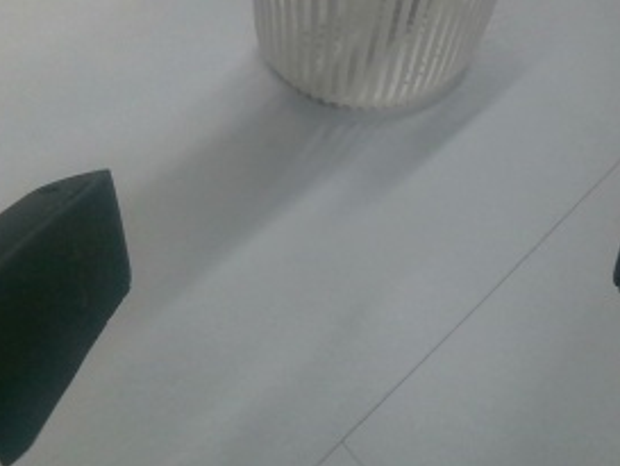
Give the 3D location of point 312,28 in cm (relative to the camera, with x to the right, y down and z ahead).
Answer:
(0.1, -8.7, 20.8)

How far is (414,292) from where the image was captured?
0.673 ft

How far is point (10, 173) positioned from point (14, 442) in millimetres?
192

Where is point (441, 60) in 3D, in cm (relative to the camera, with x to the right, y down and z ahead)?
(6.2, -8.1, 22.8)

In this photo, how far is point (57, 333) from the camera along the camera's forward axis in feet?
0.237

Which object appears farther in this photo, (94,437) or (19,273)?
(94,437)

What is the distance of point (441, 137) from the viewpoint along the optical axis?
0.807ft

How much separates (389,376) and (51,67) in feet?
0.733

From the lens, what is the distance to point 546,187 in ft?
0.769

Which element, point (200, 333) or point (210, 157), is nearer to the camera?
point (200, 333)

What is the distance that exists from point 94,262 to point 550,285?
0.627ft

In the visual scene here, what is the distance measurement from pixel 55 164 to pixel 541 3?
0.970 ft

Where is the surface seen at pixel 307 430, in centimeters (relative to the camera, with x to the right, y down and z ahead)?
(-0.1, 7.1, 17.7)

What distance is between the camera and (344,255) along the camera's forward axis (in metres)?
0.212

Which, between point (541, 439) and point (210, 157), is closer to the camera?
point (541, 439)

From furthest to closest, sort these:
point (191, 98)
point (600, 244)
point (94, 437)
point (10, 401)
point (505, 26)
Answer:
point (505, 26)
point (191, 98)
point (600, 244)
point (94, 437)
point (10, 401)

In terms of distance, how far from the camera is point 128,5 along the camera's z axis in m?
0.281

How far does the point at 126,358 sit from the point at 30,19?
20.0 cm

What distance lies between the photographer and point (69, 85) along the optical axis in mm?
250

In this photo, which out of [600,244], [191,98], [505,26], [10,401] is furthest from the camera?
[505,26]

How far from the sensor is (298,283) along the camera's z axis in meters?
0.205

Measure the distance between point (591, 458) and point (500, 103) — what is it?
17.5cm

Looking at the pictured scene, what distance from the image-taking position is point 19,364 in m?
0.065
